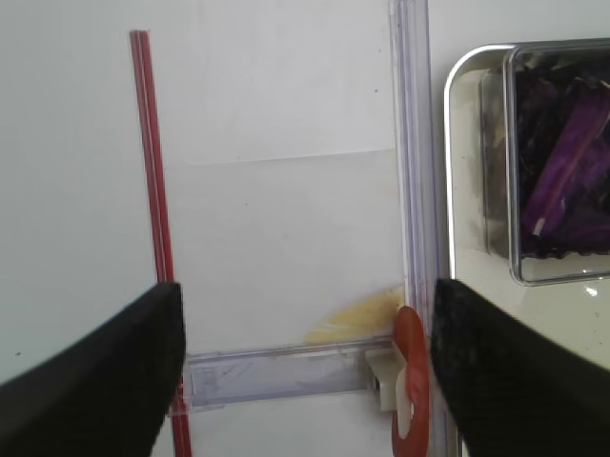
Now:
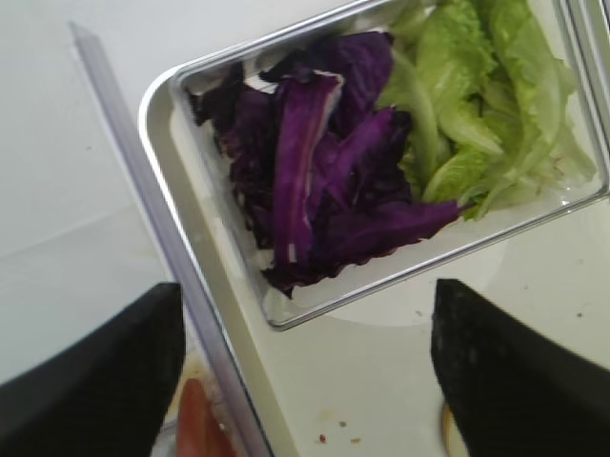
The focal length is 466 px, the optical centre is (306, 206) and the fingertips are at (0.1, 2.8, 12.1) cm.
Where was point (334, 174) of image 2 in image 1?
[593, 172]
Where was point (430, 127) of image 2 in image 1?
out of view
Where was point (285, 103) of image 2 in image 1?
[576, 100]
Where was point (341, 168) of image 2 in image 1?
[600, 168]
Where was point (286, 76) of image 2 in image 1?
[577, 78]
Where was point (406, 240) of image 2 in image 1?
out of view
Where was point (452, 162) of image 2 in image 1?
out of view
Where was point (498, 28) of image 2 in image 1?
out of view
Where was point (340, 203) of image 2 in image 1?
[590, 197]
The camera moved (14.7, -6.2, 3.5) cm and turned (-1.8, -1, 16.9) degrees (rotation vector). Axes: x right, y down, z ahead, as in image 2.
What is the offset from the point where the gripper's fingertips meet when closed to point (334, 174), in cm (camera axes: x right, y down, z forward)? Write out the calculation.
Same point in image 1: (593, 172)
Lens distortion: small
Without the rotation = (593, 172) rotated by (1.8, 1, -16.9) degrees = (581, 72)
Parallax in x = 581 − 334 = 247 px
Pixels from centre = 581 − 306 = 275 px
Depth = (focal length × move right − pixels from centre × move ahead) / parallax = (466 × 14.7 − 275 × 3.5) / 247 = (6850.2 − 962.5) / 247 = 5887.7 / 247 = 23.8 cm
Right of the camera = (x − centre x) × depth / focal length = (334 − 306) × 23.8 / 466 = 1.4 cm
Down from the camera = (y − centre y) × depth / focal length = (174 − 206) × 23.8 / 466 = -1.6 cm
Offset = (right, down, depth) − fingertips = (1.4, -1.6, 23.8) − (0.1, 2.8, 12.1) = (1.3, -4.4, 11.7) cm
Between the fingers? no
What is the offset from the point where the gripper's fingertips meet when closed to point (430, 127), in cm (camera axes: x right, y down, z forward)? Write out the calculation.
Same point in image 1: out of view, so can't triangulate
Estimated depth ≈ 23.5 cm
Right of the camera = (x − centre x) × depth / focal length = (430 − 306) × 23.5 / 466 = 6.3 cm
Down from the camera = (y − centre y) × depth / focal length = (127 − 206) × 23.5 / 466 = -4.0 cm
Offset = (right, down, depth) − fingertips = (6.3, -4.0, 23.5) − (0.1, 2.8, 12.1) = (6.2, -6.8, 11.4) cm
Between the fingers? no
